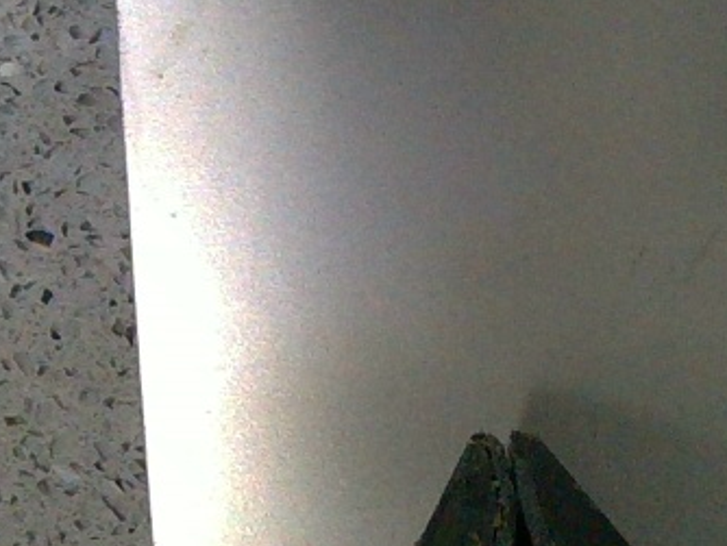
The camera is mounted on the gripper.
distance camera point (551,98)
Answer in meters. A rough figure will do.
Approximately 0.11 m.
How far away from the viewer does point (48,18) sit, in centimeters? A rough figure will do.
It's 13 cm away.
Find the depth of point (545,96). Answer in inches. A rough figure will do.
That's 4 in.
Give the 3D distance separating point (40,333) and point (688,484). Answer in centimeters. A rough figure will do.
roughly 9 cm
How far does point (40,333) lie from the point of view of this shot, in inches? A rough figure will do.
It's about 5 in away.
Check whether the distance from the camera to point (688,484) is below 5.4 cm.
no
